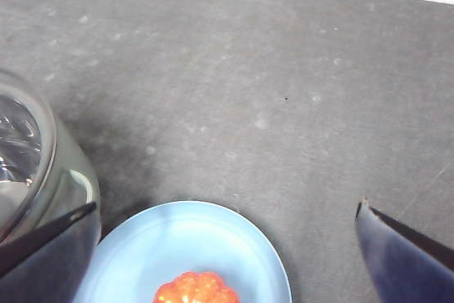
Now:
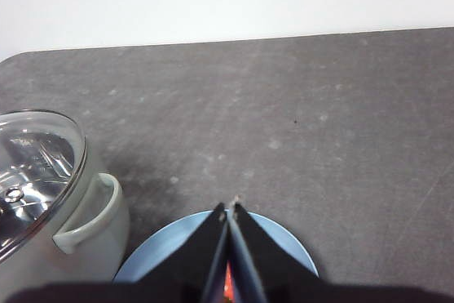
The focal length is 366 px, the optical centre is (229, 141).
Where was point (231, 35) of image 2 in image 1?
out of view
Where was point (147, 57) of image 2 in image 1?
out of view
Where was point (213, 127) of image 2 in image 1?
[198, 90]
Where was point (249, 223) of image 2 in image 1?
on the gripper
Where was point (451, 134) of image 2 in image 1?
[440, 142]
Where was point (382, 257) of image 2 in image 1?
[352, 271]
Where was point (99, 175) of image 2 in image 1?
[71, 173]
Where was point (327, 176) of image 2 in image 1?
[311, 171]
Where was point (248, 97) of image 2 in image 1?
[238, 57]
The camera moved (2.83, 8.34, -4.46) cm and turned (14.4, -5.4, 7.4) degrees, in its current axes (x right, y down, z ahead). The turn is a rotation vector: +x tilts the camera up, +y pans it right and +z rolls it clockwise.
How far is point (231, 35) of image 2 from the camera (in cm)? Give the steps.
In image 1: out of view, so can't triangulate
Depth by eye ≈ 80.1 cm
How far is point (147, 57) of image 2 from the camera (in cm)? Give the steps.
In image 1: out of view, so can't triangulate
Depth by eye ≈ 81.0 cm
